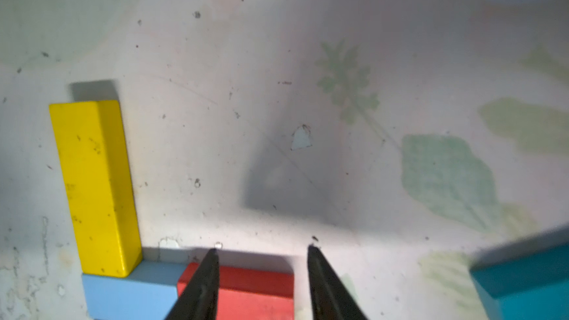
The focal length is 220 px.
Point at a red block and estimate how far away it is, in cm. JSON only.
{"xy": [255, 294], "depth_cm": 10.6}
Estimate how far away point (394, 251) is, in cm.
10.7
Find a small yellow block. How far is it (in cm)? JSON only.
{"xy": [87, 125], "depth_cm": 10.8}
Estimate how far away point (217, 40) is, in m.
0.105
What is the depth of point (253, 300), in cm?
10.7
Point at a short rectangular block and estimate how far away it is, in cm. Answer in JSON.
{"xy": [142, 296], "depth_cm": 11.9}
